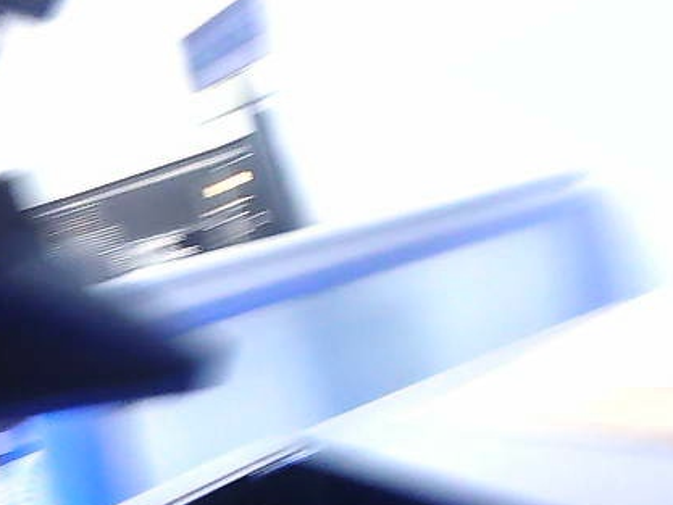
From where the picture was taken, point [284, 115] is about fifty inches away.
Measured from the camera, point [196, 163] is fifty inches away.
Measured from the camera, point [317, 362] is twenty-four inches away.
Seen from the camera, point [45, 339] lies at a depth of seven inches.
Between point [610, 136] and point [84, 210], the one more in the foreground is point [610, 136].
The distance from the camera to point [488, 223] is twenty-eight inches.
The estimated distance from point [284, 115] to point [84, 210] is seventeen inches.
